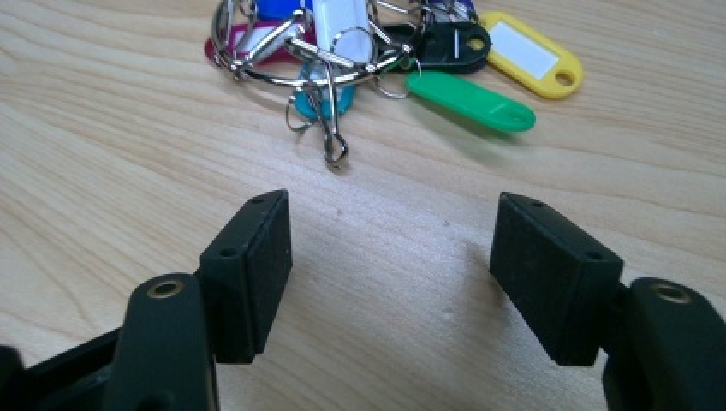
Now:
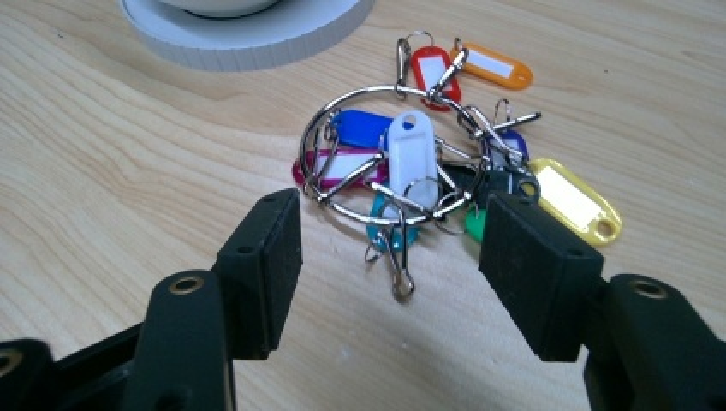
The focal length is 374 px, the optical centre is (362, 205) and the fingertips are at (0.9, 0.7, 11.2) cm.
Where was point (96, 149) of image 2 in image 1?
out of view
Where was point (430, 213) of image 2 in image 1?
[363, 67]
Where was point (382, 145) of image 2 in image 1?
[305, 3]
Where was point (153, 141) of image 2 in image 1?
[34, 32]
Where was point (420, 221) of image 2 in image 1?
[352, 80]
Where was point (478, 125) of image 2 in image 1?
out of view
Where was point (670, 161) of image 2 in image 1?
[631, 15]
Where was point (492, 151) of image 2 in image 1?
[434, 8]
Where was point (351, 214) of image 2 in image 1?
[271, 80]
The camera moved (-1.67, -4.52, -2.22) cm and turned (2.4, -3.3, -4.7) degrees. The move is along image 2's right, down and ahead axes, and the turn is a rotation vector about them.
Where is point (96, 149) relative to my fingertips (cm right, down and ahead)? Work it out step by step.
In image 1: out of view, so can't triangulate
Depth by eye ≈ 19.0 cm
Right of the camera ≈ -13.7 cm
Down from the camera ≈ -2.8 cm
Offset = (right, down, depth) − fingertips = (-13.7, -2.8, 19.0) − (0.9, 0.7, 11.2) = (-14.6, -3.5, 7.8) cm
Between the fingers? no
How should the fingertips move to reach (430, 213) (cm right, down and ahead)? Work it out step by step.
In image 1: (363, 67)
Lens distortion: small
Without the rotation = (363, 67) rotated by (-2.4, 3.3, 4.7) degrees = (395, 86)
Disparity in y = 86 − 213 = -127 px
Pixels from centre = 86 − 205 = -119 px
Depth = (focal length × move down − pixels from centre × move ahead) / disparity = (374 × (-4.52) − (-119) × (-2.22)) / (-127) = (-1690.48 − 264.18) / (-127) = -1954.66 / (-127) = 15.4 cm
Right of the camera = (x − centre x) × depth / focal length = (430 − 362) × 15.4 / 374 = 2.8 cm
Down from the camera = (y − centre y) × depth / focal length = (213 − 205) × 15.4 / 374 = 0.3 cm
Offset = (right, down, depth) − fingertips = (2.8, 0.3, 15.4) − (0.9, 0.7, 11.2) = (1.9, -0.4, 4.2) cm
Between the fingers? no
